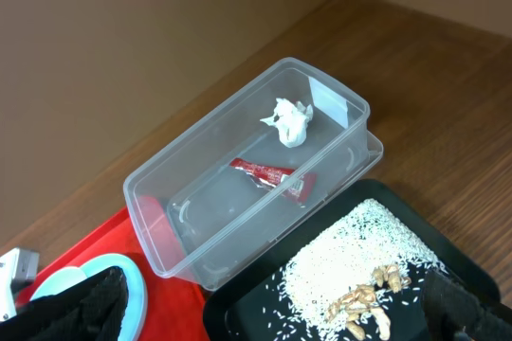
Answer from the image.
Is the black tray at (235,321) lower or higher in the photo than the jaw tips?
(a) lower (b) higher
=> a
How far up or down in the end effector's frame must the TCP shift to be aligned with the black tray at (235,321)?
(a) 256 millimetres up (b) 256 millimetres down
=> b
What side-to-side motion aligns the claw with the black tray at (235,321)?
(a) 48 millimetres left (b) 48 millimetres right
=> a
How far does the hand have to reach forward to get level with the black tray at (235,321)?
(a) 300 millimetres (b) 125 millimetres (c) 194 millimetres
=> c
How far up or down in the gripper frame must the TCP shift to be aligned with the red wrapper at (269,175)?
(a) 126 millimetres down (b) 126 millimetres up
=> a
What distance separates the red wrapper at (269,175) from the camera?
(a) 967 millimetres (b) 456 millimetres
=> b
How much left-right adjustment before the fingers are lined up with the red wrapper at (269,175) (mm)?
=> 9 millimetres left.
